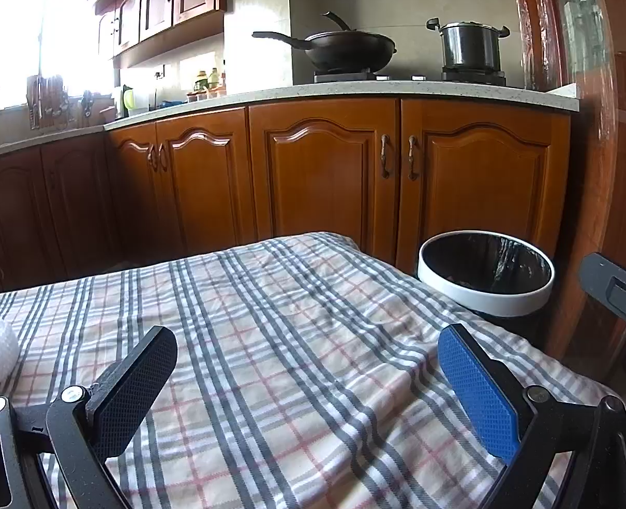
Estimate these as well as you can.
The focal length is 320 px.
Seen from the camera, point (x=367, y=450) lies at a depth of 18.7 cm.
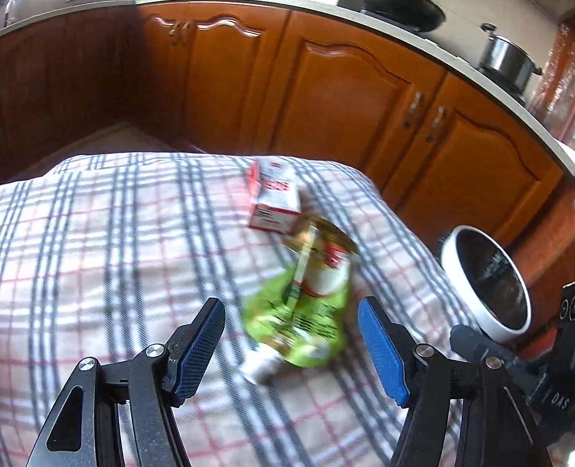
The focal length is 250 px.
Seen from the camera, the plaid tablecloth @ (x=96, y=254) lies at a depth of 17.6 cm.
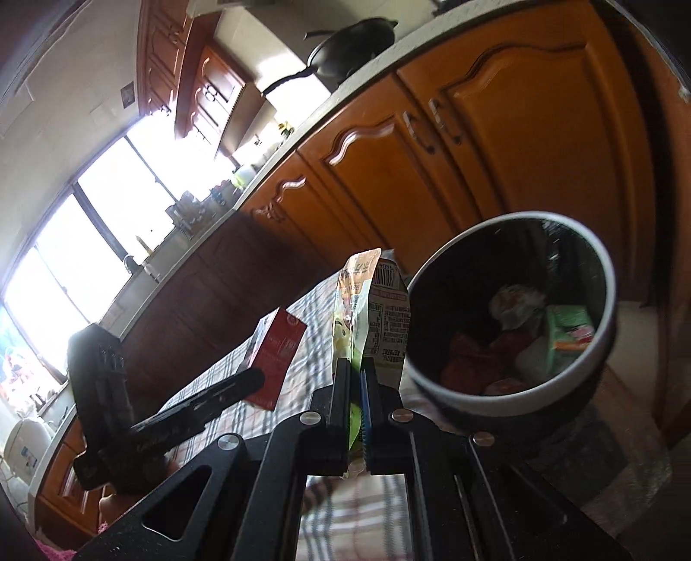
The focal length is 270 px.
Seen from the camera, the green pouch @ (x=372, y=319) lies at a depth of 11.4 cm.
